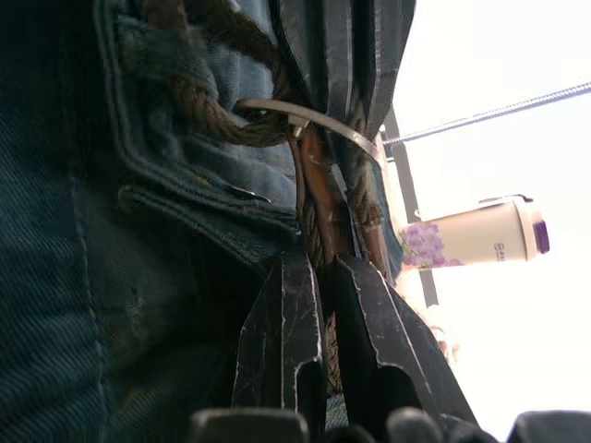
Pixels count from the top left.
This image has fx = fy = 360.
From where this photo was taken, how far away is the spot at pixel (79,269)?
Looks like 82 mm.
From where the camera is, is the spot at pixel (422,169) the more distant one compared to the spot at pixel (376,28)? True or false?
true
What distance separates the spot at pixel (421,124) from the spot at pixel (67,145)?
Roughly 751 mm.
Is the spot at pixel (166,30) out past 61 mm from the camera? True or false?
true
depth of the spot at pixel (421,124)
Approximately 744 mm.
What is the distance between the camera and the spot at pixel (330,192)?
It's 99 mm away.
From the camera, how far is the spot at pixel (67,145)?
Estimated at 87 mm.
